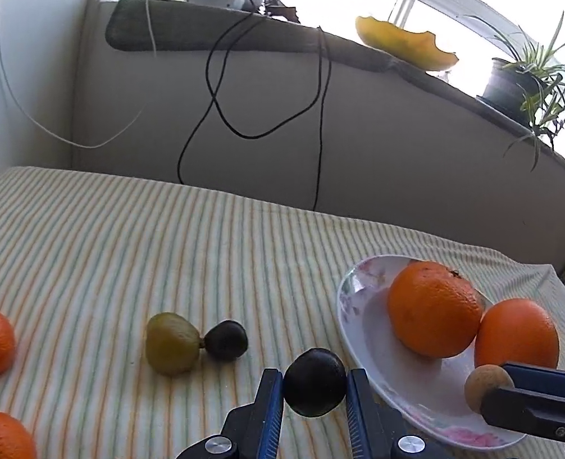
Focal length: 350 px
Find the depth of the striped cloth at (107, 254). Its depth is about 24.0 centimeters.
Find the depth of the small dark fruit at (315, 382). Its depth is about 10.7 centimeters.
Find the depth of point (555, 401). Its depth is about 9.1 centimeters.
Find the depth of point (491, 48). Its depth is about 111.0 centimeters.
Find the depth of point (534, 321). Its depth is about 17.8 centimeters.
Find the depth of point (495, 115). Its depth is about 51.3 centimeters.
